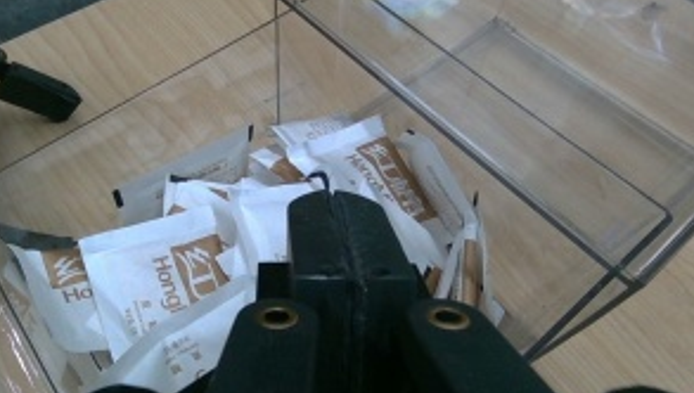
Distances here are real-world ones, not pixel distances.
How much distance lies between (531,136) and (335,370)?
0.12 m

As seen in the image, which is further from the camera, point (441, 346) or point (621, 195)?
point (621, 195)

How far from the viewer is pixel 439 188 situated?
0.21m

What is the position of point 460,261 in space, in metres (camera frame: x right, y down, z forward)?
(0.039, 0.023, 0.184)

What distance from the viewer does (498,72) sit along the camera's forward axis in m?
0.34

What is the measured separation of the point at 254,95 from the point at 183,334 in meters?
0.11

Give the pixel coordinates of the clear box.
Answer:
(519, 60)

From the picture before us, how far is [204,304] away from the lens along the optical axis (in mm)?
159

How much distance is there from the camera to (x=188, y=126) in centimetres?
20.2

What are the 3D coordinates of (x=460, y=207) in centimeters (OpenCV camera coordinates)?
(4.1, 0.4, 19.6)

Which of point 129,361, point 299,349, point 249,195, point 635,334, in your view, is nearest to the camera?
point 299,349

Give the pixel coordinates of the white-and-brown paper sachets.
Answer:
[164,273]

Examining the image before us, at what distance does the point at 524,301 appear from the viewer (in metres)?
0.25

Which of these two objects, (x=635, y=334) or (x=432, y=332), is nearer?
(x=432, y=332)

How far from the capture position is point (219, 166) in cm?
22.5

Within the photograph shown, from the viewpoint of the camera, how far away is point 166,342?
0.504 feet

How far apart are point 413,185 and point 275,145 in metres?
0.06

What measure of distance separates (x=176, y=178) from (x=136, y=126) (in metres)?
0.03

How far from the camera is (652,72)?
0.31 meters
